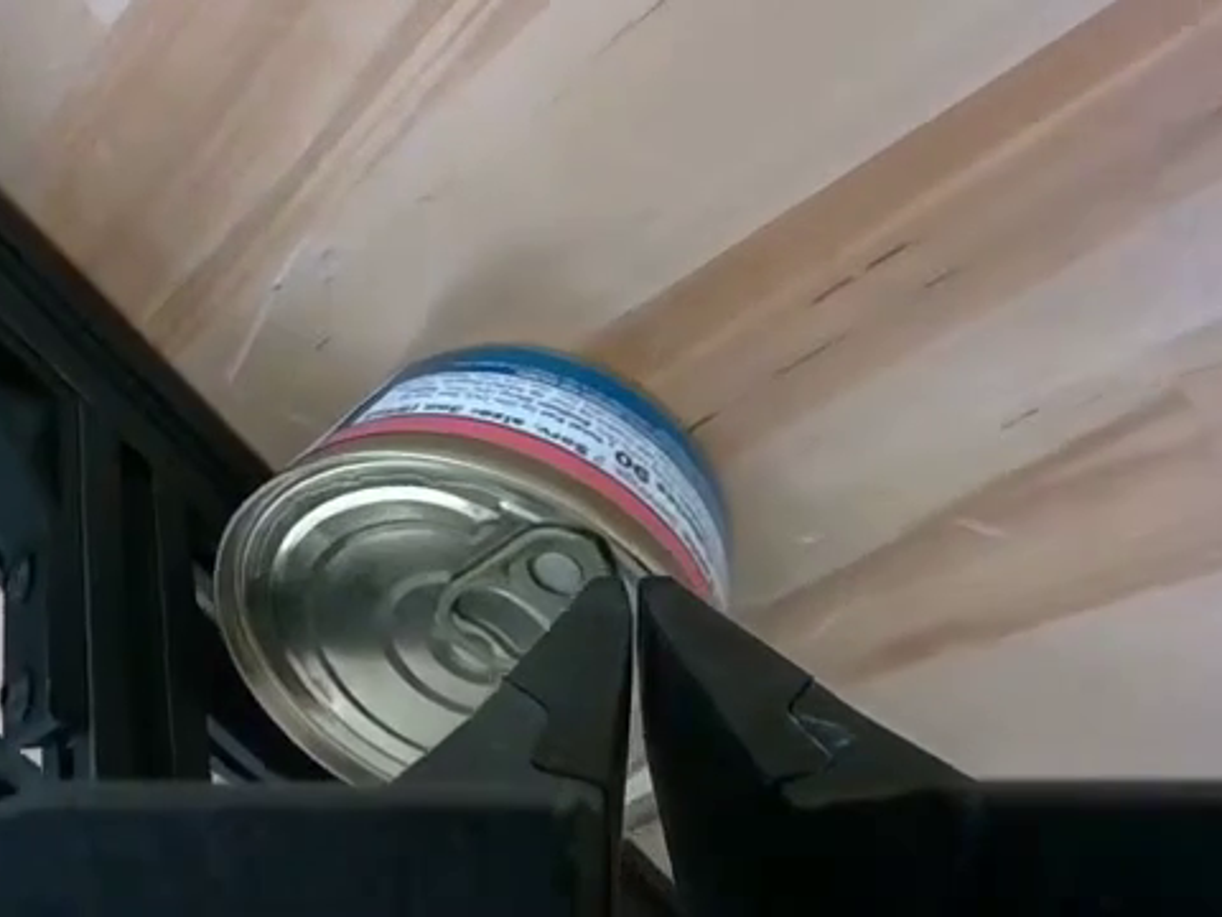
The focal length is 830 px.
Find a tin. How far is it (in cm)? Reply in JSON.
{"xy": [507, 482], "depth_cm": 11.8}
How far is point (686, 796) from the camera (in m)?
0.079
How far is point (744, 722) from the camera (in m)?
0.066
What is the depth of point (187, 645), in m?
0.158
